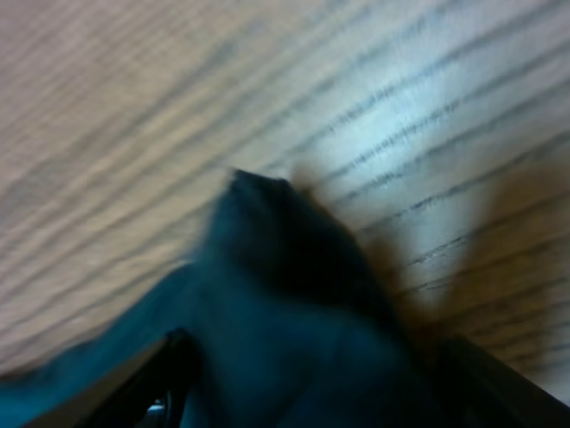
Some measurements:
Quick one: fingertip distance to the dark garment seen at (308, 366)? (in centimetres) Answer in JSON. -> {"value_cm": 0.3}
